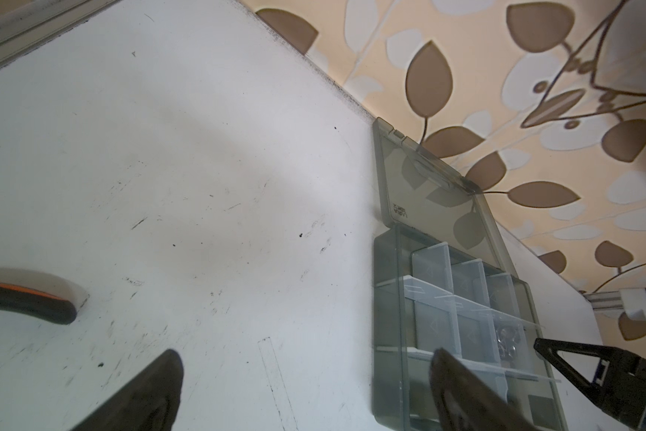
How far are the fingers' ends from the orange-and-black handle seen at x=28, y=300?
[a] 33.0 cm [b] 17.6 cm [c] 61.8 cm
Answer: b
